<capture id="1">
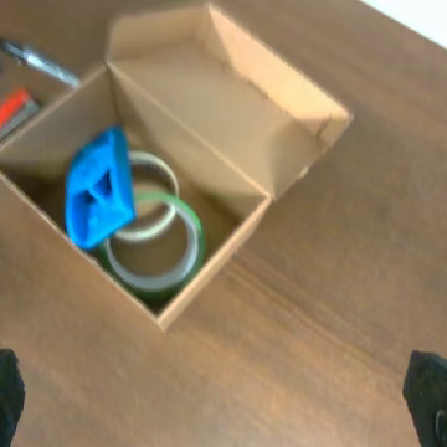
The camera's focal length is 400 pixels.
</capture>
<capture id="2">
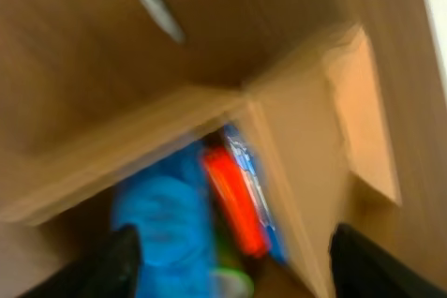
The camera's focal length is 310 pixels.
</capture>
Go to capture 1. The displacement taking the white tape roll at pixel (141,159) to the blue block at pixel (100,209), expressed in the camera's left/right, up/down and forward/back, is 0.017m to the left, 0.055m down and 0.091m back.
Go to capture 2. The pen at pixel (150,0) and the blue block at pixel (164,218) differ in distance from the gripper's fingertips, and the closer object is the blue block.
